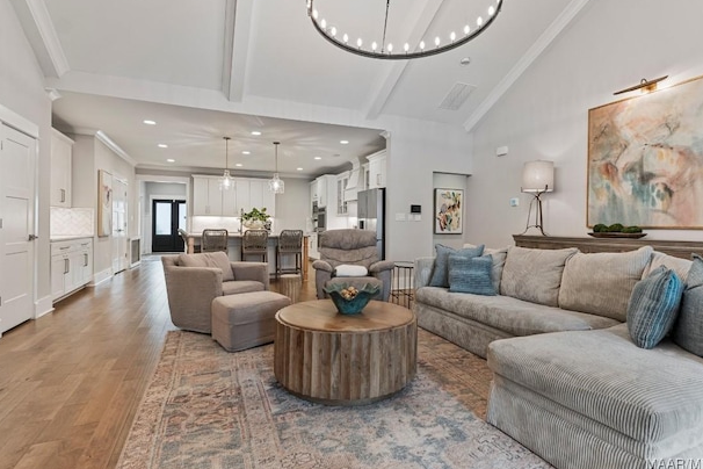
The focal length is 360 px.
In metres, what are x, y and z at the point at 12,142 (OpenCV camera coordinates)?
(-3.37, -0.92, 3.55)

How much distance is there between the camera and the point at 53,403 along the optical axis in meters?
2.12

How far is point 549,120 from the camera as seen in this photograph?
495 centimetres

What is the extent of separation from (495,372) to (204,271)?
263 centimetres

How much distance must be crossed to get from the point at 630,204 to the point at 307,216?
8097mm

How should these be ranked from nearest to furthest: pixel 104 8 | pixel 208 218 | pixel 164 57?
pixel 104 8 → pixel 164 57 → pixel 208 218

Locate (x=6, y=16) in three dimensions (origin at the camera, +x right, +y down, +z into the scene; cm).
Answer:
(-322, -203, 332)

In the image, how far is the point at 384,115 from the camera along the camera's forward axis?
5736mm

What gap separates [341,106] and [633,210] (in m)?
3.93

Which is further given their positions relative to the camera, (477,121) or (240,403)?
(477,121)

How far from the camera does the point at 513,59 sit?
199 inches

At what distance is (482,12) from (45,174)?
544 cm

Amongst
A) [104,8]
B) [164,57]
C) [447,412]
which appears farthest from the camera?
[164,57]

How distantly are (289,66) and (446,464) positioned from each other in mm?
4434

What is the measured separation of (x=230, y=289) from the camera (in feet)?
11.7

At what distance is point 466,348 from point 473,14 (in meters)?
3.66

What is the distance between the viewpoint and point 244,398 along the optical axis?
2.19m

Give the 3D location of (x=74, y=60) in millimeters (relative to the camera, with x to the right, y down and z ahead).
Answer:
(-3186, -1998, 4107)

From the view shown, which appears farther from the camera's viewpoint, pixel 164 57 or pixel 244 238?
pixel 244 238

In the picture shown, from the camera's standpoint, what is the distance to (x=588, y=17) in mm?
4407

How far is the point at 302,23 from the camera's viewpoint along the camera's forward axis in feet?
13.0

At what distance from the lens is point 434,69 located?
4884 mm

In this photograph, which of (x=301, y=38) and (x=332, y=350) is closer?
(x=332, y=350)
